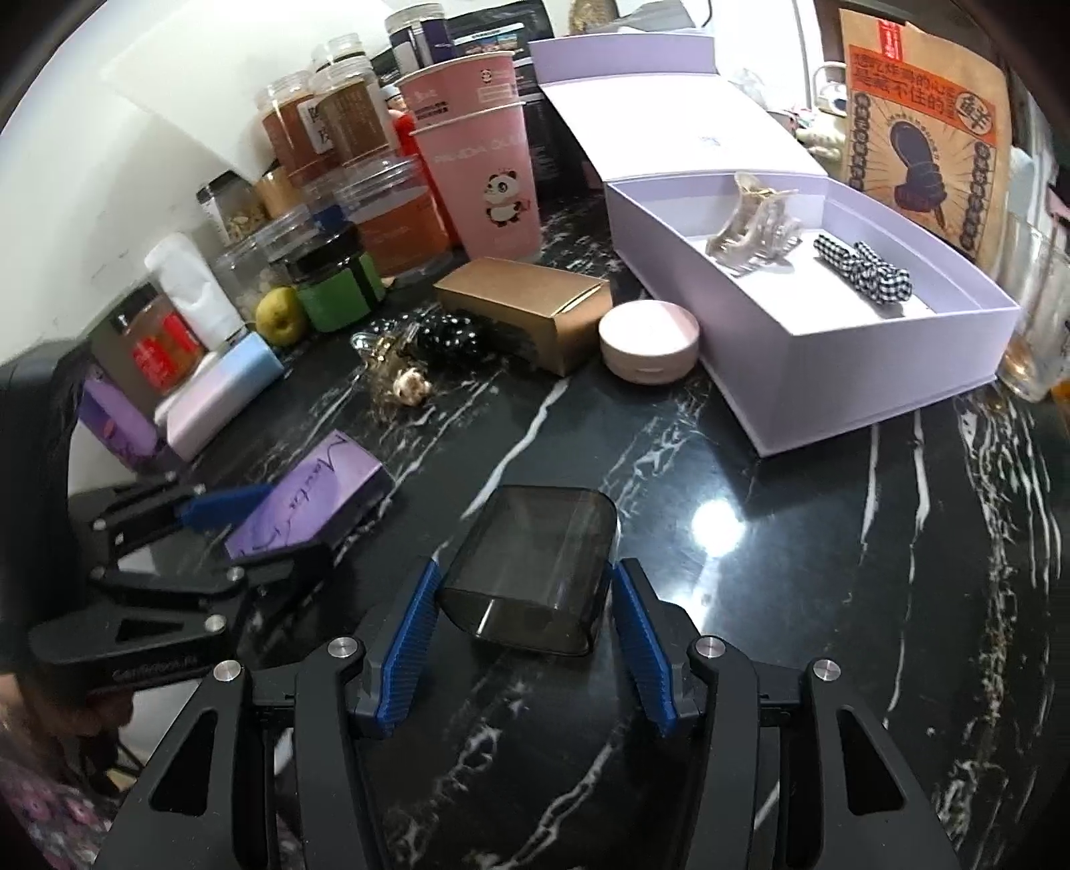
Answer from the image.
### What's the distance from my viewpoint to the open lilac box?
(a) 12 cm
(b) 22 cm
(a)

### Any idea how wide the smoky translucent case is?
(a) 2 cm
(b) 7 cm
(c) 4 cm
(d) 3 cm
(c)

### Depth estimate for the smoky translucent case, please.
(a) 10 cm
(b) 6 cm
(a)

